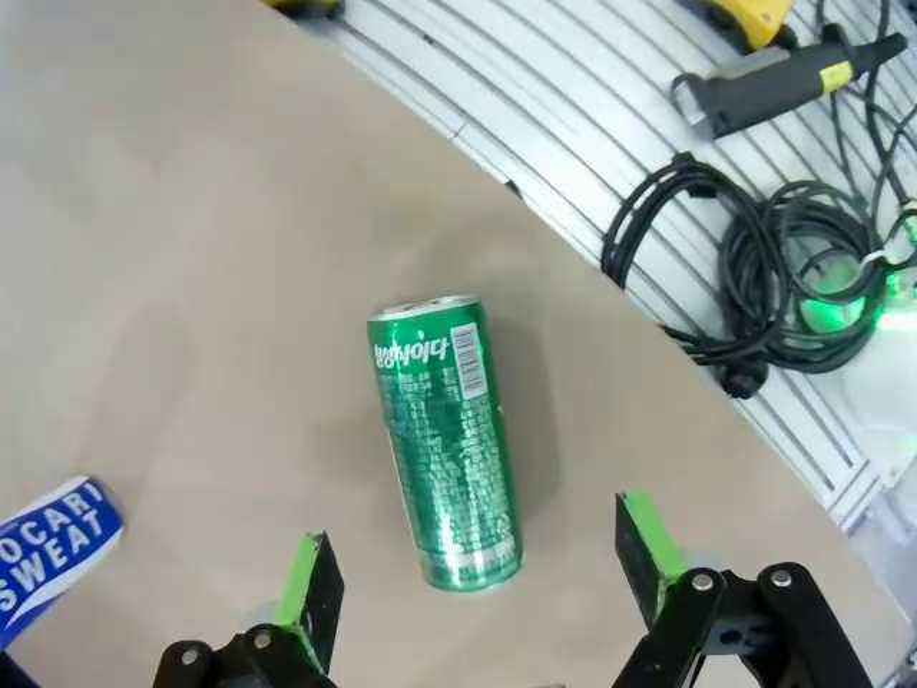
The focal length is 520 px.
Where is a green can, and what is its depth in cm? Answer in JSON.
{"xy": [431, 344], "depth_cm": 19.5}
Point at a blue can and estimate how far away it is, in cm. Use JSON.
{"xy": [55, 541], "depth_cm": 21.4}
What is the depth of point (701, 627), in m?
0.076
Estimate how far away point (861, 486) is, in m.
0.394
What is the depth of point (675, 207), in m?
0.350
